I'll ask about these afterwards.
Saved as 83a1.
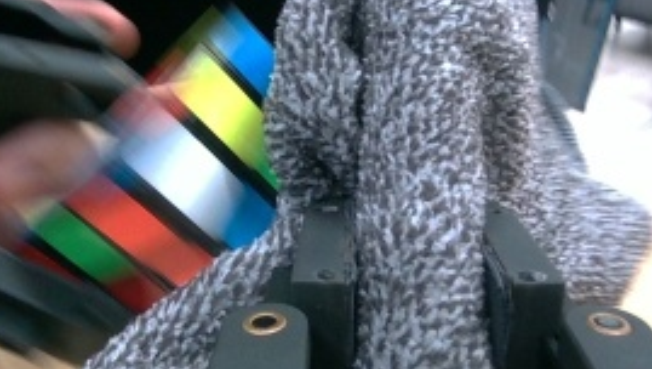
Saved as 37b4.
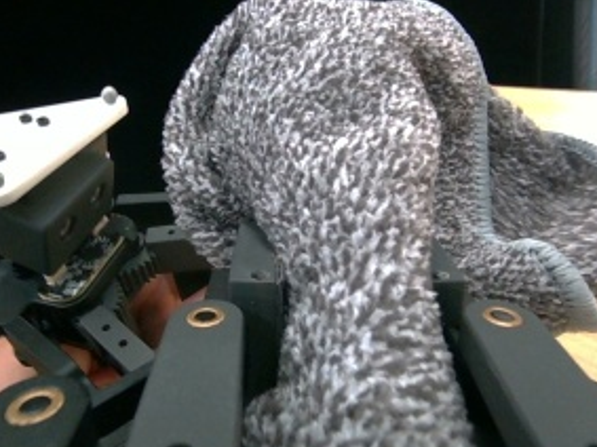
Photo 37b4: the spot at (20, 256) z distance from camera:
15.1 cm
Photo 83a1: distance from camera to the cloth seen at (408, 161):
8.3 cm
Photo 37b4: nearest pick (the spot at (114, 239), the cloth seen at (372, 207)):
the cloth seen at (372, 207)
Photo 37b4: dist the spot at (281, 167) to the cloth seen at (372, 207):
1.8 cm
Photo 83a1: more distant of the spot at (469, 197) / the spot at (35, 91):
the spot at (35, 91)
